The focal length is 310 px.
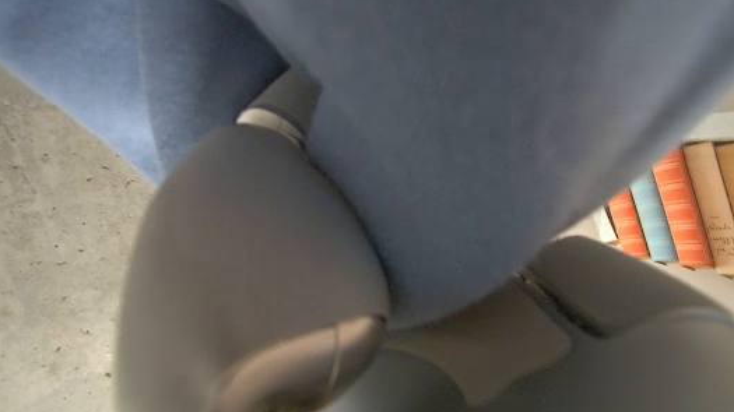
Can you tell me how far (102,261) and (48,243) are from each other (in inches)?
3.22

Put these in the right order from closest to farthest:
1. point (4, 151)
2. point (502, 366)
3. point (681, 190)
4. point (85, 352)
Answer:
point (502, 366), point (681, 190), point (4, 151), point (85, 352)

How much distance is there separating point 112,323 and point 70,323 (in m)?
0.06

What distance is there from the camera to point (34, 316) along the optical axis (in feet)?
1.65

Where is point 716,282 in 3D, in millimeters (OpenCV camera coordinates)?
(293, 60, 280)

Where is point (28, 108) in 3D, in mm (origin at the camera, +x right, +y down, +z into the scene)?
(-542, -144, 468)

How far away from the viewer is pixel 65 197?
510 mm

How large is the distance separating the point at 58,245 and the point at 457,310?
2.346ft

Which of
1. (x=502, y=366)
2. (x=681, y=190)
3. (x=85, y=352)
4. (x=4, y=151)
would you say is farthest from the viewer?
(x=85, y=352)

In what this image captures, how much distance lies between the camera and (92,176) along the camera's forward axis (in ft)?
1.74

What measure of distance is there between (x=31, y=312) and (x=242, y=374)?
28.91 inches

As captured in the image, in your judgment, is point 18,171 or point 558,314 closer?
point 558,314

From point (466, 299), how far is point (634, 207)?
13.00 inches

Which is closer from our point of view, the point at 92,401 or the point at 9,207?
the point at 9,207

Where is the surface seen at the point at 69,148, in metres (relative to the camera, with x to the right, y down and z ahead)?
(-0.512, -0.091, 0.506)

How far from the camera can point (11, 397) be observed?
498 mm

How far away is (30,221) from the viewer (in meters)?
0.49

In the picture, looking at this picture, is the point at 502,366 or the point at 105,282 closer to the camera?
the point at 502,366

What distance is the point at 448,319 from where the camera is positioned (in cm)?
6.7

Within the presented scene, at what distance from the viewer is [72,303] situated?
533mm

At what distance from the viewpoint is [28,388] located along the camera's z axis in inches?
20.06

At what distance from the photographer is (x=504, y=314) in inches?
2.52

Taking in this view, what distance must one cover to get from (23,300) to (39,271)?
5.0 cm
